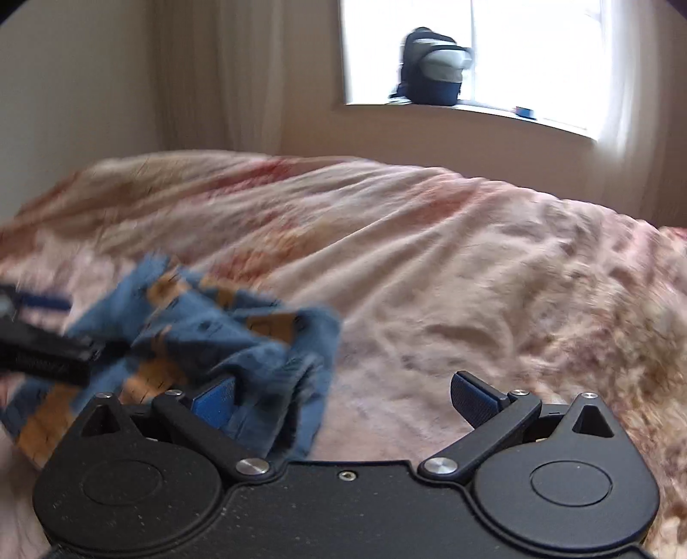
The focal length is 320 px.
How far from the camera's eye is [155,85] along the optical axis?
150.7cm

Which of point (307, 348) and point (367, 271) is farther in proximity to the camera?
point (367, 271)

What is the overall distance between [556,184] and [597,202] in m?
0.217

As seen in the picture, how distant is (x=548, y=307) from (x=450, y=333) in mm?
88

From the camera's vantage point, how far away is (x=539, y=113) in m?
1.415

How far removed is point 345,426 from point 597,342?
18.0 centimetres

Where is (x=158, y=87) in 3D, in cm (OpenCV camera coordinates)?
(-123.0, -135.6, 151.3)

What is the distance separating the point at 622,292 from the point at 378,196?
0.861ft

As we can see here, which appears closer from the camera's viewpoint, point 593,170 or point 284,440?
point 284,440

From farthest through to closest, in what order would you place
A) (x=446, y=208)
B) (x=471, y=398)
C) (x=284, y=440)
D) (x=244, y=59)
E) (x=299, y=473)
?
(x=244, y=59)
(x=446, y=208)
(x=284, y=440)
(x=471, y=398)
(x=299, y=473)

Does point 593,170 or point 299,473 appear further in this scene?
point 593,170

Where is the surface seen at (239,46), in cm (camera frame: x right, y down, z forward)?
(-56.2, -130.8, 124.8)

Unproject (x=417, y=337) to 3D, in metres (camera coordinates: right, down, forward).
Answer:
(0.045, 0.027, 0.201)

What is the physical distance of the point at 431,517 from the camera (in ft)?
0.143

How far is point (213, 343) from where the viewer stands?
161 mm

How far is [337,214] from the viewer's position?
0.311 metres

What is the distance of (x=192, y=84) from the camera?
144.2 centimetres

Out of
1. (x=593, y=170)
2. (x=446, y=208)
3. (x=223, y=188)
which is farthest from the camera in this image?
(x=593, y=170)

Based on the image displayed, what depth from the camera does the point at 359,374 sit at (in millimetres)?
183

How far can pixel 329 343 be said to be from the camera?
18.6cm

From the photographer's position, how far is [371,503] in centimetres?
4.8

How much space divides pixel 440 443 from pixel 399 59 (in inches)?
69.64

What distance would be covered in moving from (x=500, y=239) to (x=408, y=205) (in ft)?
0.328
